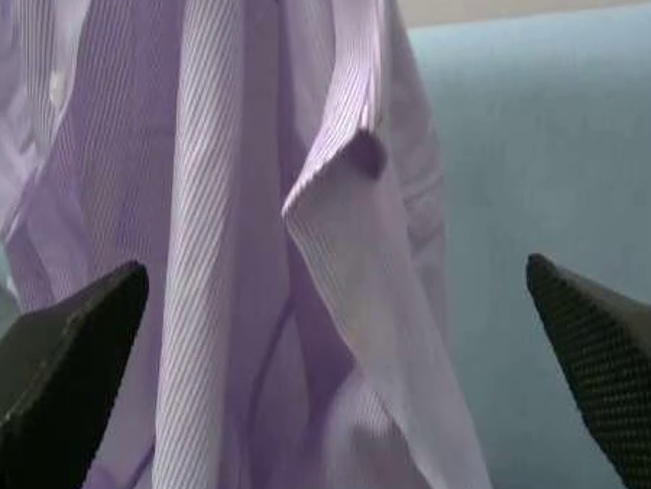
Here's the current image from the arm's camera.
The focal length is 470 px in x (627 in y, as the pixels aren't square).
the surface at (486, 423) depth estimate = 54.1 cm
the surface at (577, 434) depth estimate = 48.8 cm
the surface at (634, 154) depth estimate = 42.4 cm
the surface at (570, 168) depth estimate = 45.1 cm
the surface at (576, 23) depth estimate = 45.6 cm
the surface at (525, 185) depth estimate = 47.2 cm
